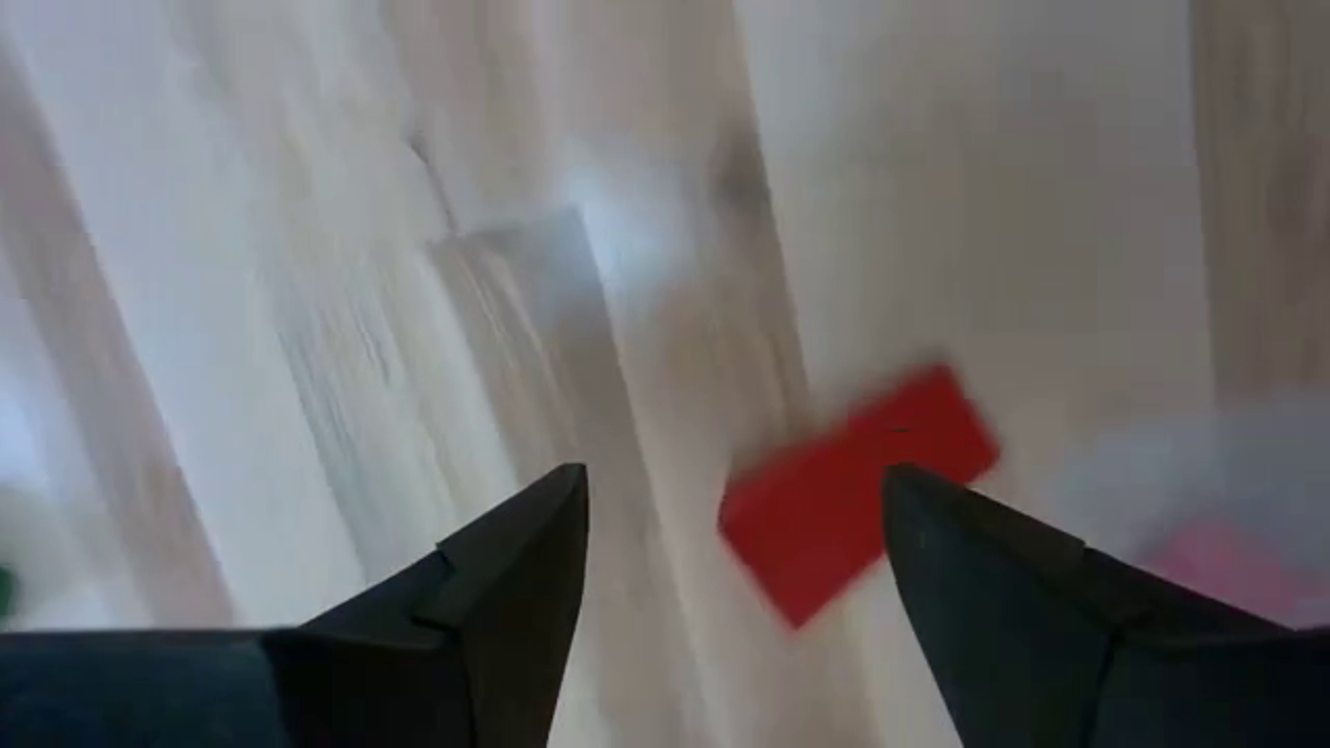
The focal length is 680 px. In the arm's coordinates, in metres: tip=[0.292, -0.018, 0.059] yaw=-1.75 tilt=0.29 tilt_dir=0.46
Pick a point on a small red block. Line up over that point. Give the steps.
Small red block: at (857, 493)
Spot straight below the gripper: (754, 432)
Offset right in the picture ≈ 0.024 m
Offset up in the picture ≈ -0.012 m
Picture right, in the arm's axes = (cos(yaw), sin(yaw)) = (cos(-1.75), sin(-1.75)) = (-0.178, -0.984)
Picture up, in the arm's axes = (-sin(yaw), cos(yaw)) = (0.984, -0.178)
Move = offset right · picture right + offset up · picture up = 0.024 · (-0.178, -0.984) + (-0.012) · (0.984, -0.178) = (-0.016, -0.021) m
Target = tip + move = (0.292, -0.018) + (-0.016, -0.021) = (0.276, -0.039) m
Length of the move = √((-0.016)² + (-0.021)²) = 0.026 m
Lined up already (within 0.02 m)? 0.026 ≥ 0.02, so no
